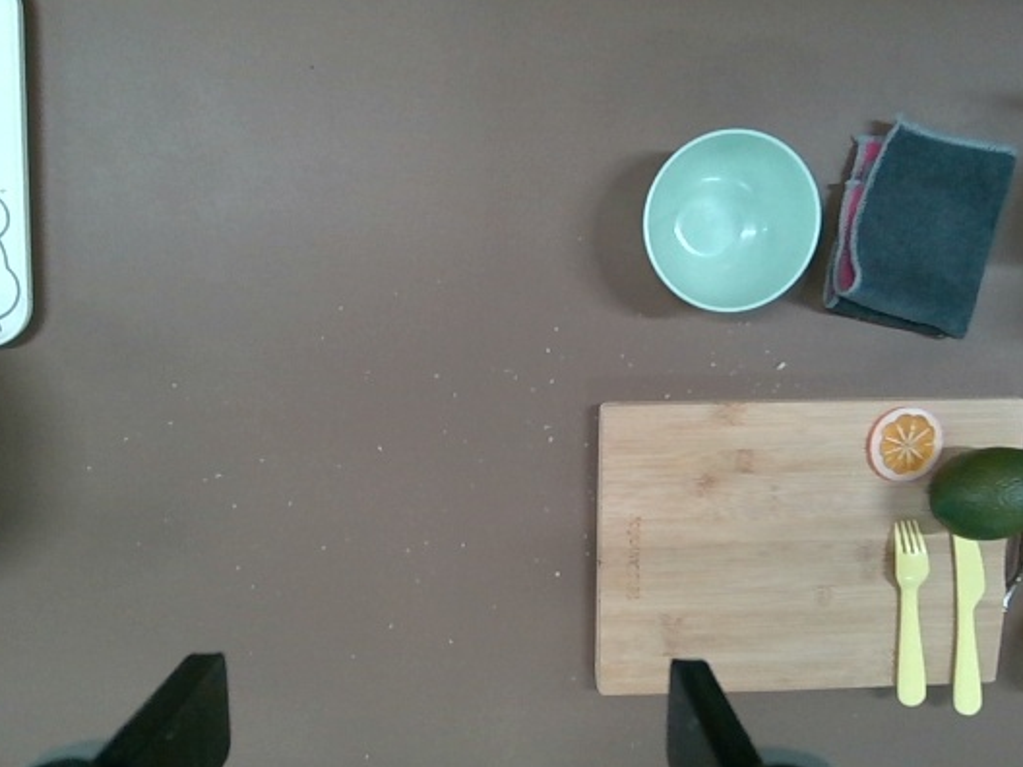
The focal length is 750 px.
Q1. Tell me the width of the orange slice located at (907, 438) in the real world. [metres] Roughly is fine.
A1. 0.06 m

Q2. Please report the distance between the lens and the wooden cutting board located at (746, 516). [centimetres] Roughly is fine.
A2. 58 cm

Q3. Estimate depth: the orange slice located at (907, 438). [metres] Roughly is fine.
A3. 0.57 m

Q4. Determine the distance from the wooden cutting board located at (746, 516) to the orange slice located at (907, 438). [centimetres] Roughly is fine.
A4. 13 cm

